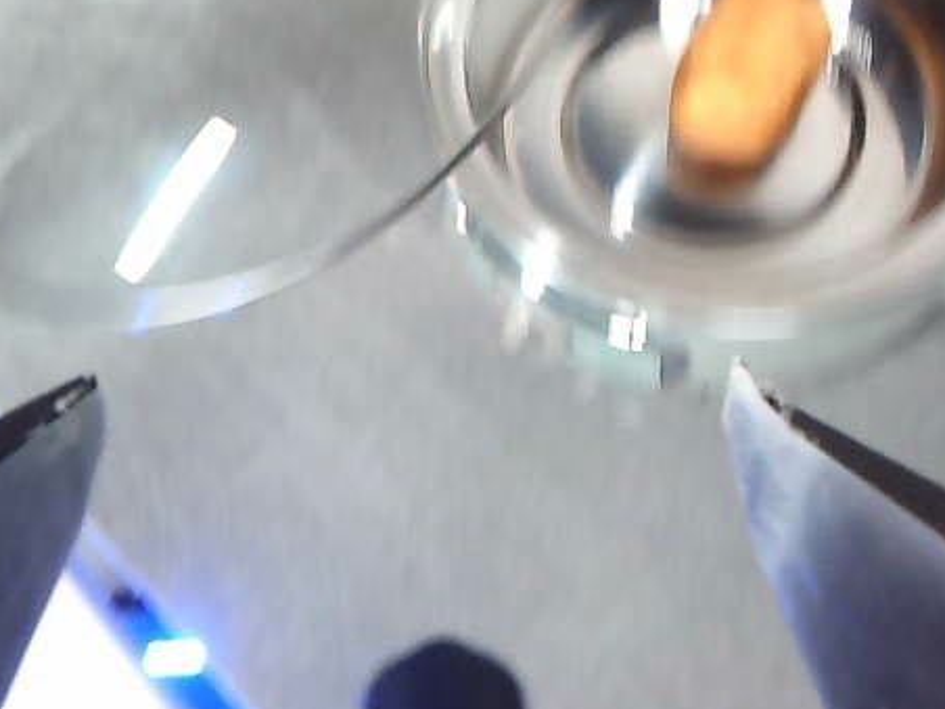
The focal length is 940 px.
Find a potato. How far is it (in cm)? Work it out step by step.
Pixel: (753, 70)
Edge pixels: (686, 45), (804, 107)
Size in the image = sqrt((804 - 686)^2 + (107 - 45)^2) = 133 px
Actual size: about 5.5 cm
Depth = focal length * actual size / size in the image = 940 * 5.5 / 133 = 38.9 cm
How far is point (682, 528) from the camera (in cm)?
42.7
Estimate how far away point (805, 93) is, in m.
0.392
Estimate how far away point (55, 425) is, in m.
0.112
